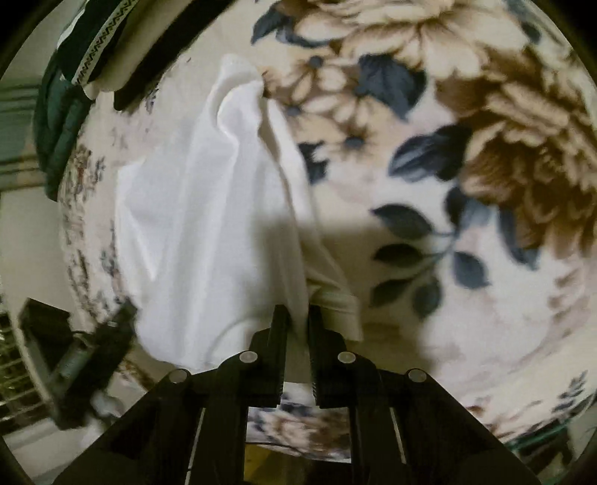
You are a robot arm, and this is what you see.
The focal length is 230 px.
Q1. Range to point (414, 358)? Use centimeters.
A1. 11.6 cm

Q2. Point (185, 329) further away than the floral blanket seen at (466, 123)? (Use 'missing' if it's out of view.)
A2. yes

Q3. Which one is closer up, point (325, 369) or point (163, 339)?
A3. point (325, 369)

